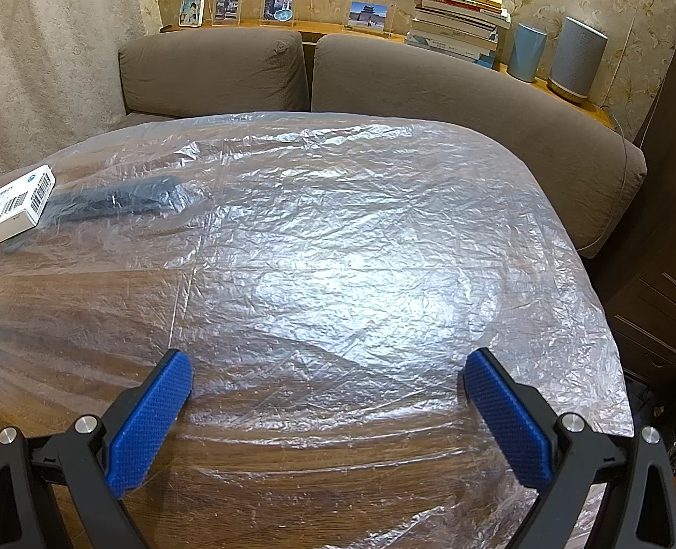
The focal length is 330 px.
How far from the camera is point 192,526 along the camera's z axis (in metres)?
0.078

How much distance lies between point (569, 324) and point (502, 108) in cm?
71.6

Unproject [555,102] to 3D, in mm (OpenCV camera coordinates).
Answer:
(526, -408, 590)

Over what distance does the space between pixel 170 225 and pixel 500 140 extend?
77.9cm

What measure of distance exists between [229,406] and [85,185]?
0.182 m

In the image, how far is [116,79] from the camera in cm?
105.0

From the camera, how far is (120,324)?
0.391ft

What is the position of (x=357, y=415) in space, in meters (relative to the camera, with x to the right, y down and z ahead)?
(0.007, 0.047, 0.104)

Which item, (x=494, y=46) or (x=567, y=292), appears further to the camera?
(x=494, y=46)

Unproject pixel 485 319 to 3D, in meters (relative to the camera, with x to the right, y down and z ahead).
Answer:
(0.060, 0.018, 0.124)

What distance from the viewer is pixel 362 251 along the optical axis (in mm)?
142

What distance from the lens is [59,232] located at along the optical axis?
148mm

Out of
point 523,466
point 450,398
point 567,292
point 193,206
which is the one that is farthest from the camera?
point 193,206

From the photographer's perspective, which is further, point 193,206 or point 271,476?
point 193,206

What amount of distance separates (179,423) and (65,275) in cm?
10.8

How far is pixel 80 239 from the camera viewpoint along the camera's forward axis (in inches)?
5.70

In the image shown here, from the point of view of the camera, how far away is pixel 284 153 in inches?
7.13

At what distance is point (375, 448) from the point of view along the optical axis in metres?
0.097

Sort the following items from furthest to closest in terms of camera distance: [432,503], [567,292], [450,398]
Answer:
[567,292] → [450,398] → [432,503]

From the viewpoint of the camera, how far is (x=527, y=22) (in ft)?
2.031

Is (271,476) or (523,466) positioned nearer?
(523,466)

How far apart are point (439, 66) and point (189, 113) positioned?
0.897m

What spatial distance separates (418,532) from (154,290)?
13.9 centimetres
